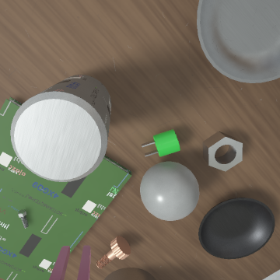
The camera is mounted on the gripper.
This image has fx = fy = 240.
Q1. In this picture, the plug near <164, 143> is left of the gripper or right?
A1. right

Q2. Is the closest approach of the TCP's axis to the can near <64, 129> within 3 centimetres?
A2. no

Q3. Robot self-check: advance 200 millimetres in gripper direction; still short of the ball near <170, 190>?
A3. no

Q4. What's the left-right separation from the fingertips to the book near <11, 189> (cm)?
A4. left 11.3

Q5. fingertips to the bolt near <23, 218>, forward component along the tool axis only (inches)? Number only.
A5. 6.7

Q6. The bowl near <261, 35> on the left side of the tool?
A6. no

